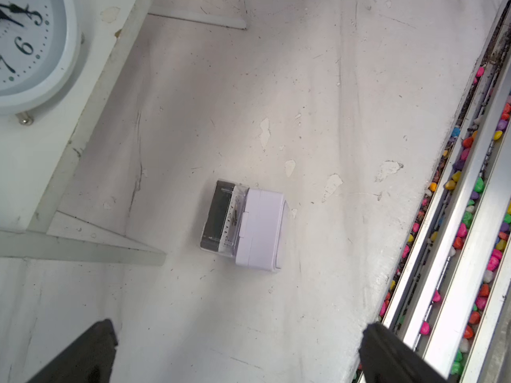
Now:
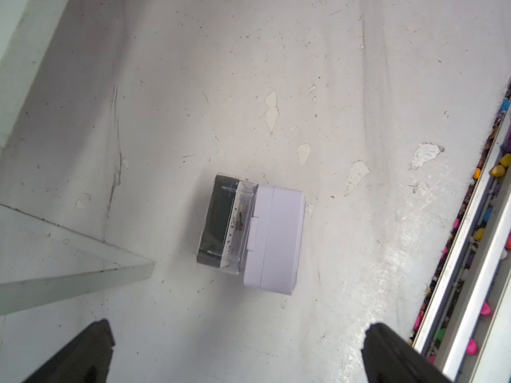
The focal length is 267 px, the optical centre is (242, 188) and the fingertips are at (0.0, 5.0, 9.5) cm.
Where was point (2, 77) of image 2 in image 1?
[88, 108]
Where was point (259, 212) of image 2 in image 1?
[249, 208]
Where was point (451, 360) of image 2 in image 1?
[407, 339]
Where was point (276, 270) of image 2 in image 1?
[260, 252]
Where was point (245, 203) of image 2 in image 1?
[239, 202]
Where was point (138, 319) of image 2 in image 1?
[150, 300]
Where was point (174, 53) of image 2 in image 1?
[188, 86]
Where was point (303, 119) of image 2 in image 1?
[290, 140]
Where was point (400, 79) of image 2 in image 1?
[368, 109]
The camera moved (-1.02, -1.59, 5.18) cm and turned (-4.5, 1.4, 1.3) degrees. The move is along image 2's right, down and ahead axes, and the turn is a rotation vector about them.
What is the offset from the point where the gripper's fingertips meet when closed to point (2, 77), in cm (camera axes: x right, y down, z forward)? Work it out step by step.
Same point in image 1: (88, 108)
Lens distortion: small
Corrected for the turn = (88, 108) rotated by (4.5, -1.4, -1.3) degrees = (73, 87)
Disparity in x = 73 - 2 = 71 px
Pixels from centre = 73 - 242 = -169 px
Depth = (focal length * move right - pixels from centre * move ahead) / disparity = (267 * (-1.02) - (-169) * 5.18) / 71 = (-272.34 - (-875.42)) / 71 = 603.08 / 71 = 8.5 cm
Right of the camera ~ -7.6 cm
Down from the camera ~ -3.3 cm
From the fingertips = (right, down, depth) - fingertips = (-7.6, -3.3, 8.5) - (0.0, 5.0, 9.5) = (-7.6, -8.3, -1.0) cm
Between the fingers? no
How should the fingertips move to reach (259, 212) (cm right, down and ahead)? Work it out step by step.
Same point in image 1: (249, 208)
Lens distortion: small
Corrected for the turn = (249, 208) rotated by (4.5, -1.4, -1.3) degrees = (243, 187)
Disparity in y = 187 - 212 = -25 px
Pixels from centre = 187 - 188 = -1 px
Depth = (focal length * move down - pixels from centre * move ahead) / disparity = (267 * (-1.59) - (-1) * 5.18) / (-25) = (-424.53 - (-5.18)) / (-25) = -419.35 / (-25) = 16.8 cm
Right of the camera = (x - centre x) * depth / focal length = (259 - 242) * 16.8 / 267 = 1.1 cm
Down from the camera = (y - centre y) * depth / focal length = (212 - 188) * 16.8 / 267 = 1.5 cm
From the fingertips = (right, down, depth) - fingertips = (1.1, 1.5, 16.8) - (0.0, 5.0, 9.5) = (1.1, -3.5, 7.3) cm
Between the fingers? no
